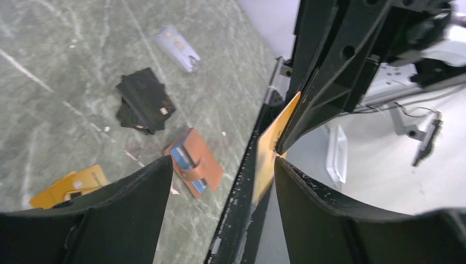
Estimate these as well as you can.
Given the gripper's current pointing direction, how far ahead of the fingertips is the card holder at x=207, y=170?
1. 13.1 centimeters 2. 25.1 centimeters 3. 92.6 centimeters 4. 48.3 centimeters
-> 1
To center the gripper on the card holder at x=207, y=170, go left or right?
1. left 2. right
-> 1
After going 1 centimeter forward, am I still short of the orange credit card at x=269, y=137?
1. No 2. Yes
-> 2
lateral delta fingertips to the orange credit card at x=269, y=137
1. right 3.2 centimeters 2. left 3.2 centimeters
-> 1
